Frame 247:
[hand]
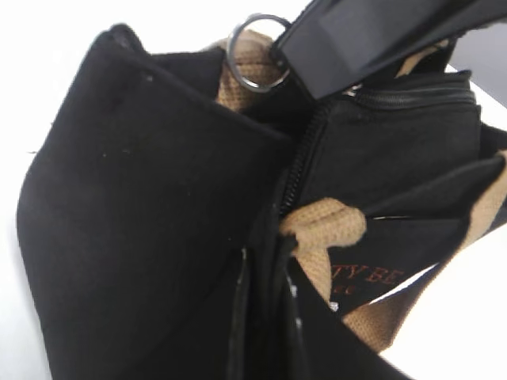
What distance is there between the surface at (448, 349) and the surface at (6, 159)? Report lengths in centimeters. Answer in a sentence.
The direct distance between the surface at (448, 349) and the surface at (6, 159) works out to 35.5 cm.
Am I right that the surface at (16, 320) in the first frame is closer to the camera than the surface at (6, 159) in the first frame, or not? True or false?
True.
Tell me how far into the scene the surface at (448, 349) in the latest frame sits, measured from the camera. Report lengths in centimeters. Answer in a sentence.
The surface at (448, 349) in the latest frame lies at roughly 29.6 cm from the camera.
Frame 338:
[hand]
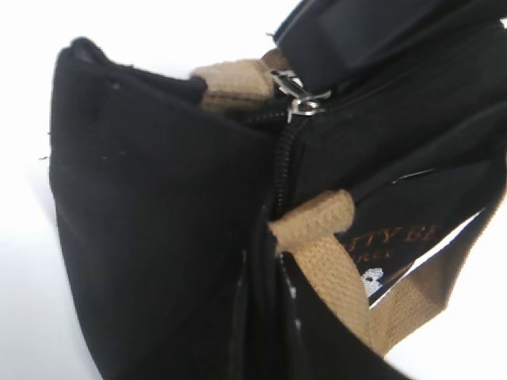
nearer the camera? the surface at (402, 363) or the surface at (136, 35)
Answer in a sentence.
Checking the surface at (402, 363) against the surface at (136, 35), the one with less depth is the surface at (402, 363).
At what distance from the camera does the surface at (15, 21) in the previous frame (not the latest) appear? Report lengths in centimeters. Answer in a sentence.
The distance between the lens and the surface at (15, 21) in the previous frame (not the latest) is 34.4 cm.
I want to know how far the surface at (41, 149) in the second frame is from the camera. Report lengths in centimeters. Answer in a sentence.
The camera is separated from the surface at (41, 149) in the second frame by 27.4 cm.
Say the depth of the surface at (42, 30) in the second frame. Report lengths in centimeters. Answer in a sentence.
The surface at (42, 30) in the second frame sits 31.9 cm from the camera.
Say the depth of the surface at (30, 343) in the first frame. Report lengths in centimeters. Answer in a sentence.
The depth of the surface at (30, 343) in the first frame is 23.0 cm.
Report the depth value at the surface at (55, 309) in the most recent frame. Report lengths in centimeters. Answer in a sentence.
Along the camera's viewing axis, the surface at (55, 309) in the most recent frame is 23.1 cm out.
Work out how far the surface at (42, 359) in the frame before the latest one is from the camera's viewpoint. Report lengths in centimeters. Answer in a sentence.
The distance between the camera and the surface at (42, 359) in the frame before the latest one comes out to 22.8 cm.
